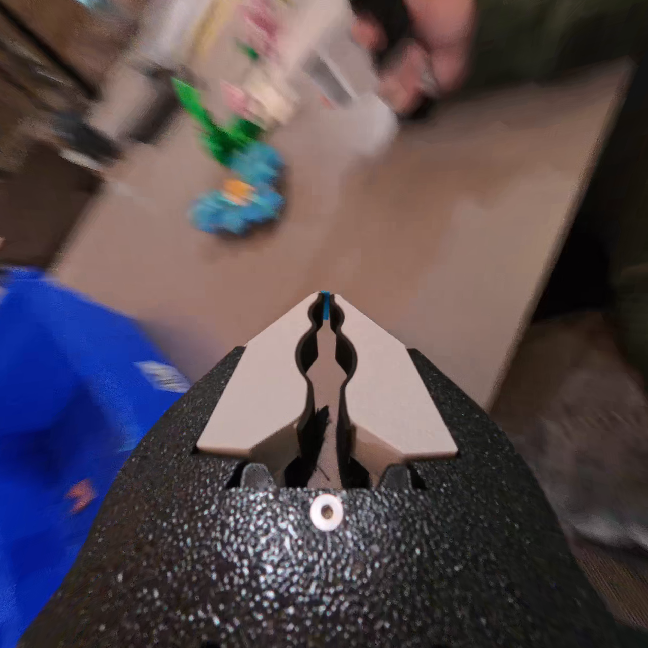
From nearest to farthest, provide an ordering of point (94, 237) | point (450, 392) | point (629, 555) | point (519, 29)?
point (450, 392)
point (519, 29)
point (629, 555)
point (94, 237)

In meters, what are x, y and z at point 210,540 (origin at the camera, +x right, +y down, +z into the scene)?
(-0.019, 0.037, 0.046)

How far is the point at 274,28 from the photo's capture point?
31.0 centimetres

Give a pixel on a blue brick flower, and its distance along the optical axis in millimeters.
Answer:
(242, 207), 295 millimeters

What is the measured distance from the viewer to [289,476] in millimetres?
210

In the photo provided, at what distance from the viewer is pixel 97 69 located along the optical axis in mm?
2429

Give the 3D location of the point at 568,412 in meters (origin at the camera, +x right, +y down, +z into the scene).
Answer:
(0.200, 0.072, 0.222)

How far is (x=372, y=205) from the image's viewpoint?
0.848 ft

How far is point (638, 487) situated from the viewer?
20.5cm

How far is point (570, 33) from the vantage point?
0.193m

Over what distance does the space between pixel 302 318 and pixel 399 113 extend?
0.258 metres

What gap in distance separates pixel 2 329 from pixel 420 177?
417 mm

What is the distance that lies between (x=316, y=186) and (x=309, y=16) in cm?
12.4

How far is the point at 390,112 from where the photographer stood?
28.2 centimetres

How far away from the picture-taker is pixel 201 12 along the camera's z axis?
48.8 centimetres

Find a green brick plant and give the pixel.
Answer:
[224, 129]

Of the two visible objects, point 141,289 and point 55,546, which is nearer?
point 55,546

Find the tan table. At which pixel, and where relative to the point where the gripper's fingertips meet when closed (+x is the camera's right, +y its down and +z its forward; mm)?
(438, 245), offset (95, -50, 73)

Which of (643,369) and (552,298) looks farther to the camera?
(552,298)

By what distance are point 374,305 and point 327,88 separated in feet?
0.608
